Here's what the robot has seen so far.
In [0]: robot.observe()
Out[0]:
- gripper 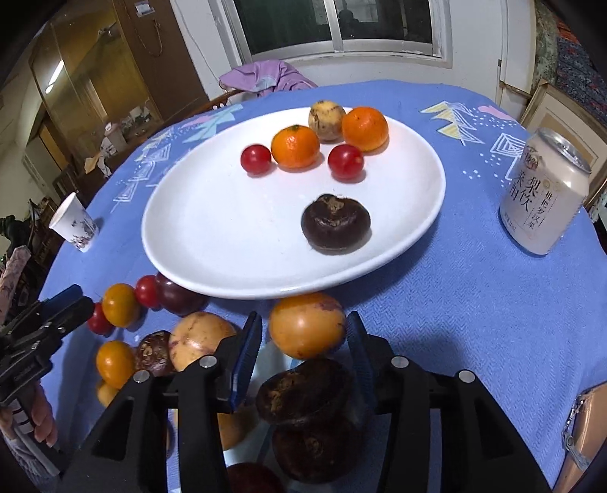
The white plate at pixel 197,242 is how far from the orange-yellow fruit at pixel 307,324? They're about 11.9 centimeters apart.
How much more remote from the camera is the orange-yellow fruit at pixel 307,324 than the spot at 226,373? Roughly 3.5 centimeters.
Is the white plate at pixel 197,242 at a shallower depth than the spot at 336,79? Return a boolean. True
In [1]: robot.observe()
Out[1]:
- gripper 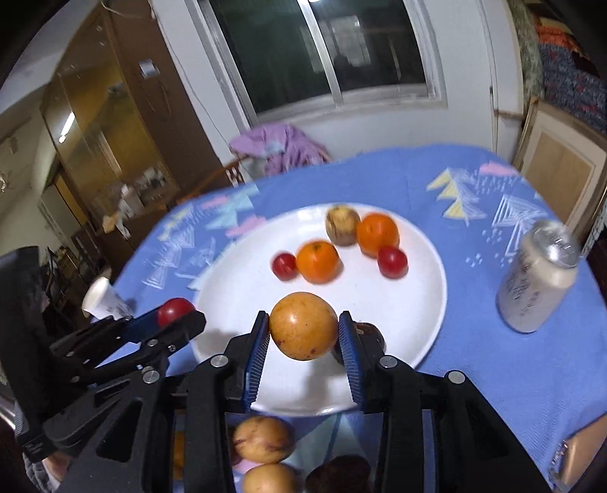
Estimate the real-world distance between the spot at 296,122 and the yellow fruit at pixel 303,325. That's roughly 127.5 centimeters.
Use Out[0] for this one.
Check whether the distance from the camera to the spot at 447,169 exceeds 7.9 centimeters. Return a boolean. True
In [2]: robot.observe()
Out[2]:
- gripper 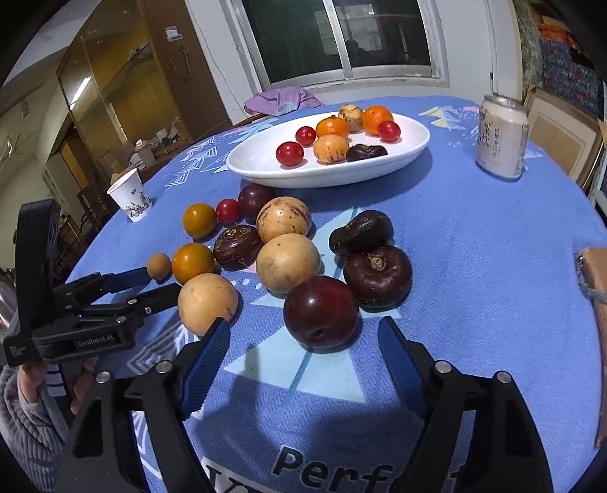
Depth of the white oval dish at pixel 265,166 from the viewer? About 29.5 centimeters.
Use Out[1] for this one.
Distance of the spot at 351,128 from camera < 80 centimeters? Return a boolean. False
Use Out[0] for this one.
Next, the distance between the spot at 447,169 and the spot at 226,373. 24.4 centimeters or so.
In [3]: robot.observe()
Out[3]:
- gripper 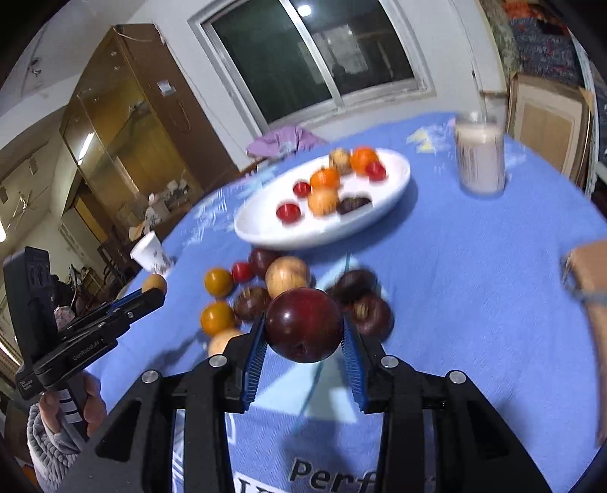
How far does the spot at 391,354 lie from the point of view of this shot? 14.7 centimeters from the camera.
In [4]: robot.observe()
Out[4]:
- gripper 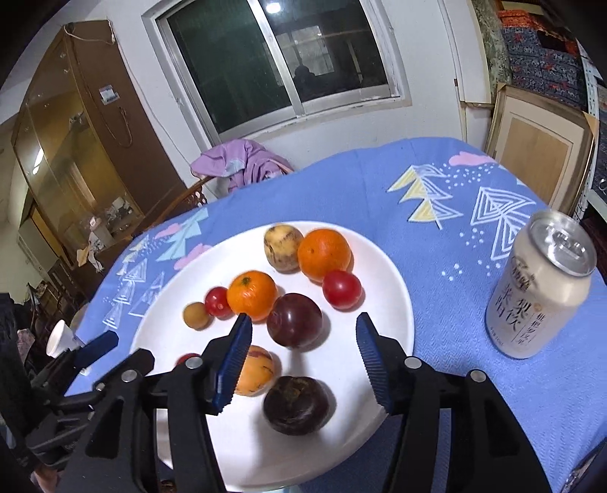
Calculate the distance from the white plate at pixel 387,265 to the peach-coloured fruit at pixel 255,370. It comes to 12.2 centimeters.
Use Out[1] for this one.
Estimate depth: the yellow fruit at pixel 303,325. Estimated at 11.0 centimeters.
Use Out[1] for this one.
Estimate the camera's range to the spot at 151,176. Estimated at 137.6 centimeters.
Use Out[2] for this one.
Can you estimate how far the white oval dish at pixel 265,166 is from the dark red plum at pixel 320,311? That's roughly 24.6 centimeters.
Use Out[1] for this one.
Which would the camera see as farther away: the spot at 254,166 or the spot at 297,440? Farther: the spot at 254,166
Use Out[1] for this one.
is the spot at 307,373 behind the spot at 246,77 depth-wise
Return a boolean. False
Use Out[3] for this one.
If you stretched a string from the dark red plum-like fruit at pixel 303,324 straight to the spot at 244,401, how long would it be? It comes to 4.6 centimeters.
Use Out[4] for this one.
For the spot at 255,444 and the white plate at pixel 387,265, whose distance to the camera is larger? The white plate at pixel 387,265, I'd say.
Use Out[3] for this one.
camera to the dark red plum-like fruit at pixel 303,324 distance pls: It's roughly 10.0 centimeters from the lens.
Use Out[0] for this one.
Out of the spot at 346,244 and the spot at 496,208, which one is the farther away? The farther one is the spot at 496,208.
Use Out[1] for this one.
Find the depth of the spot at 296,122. I'd estimate 112.0 centimeters.
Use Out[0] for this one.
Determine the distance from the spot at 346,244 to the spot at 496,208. Best guess: 15.6 centimeters.
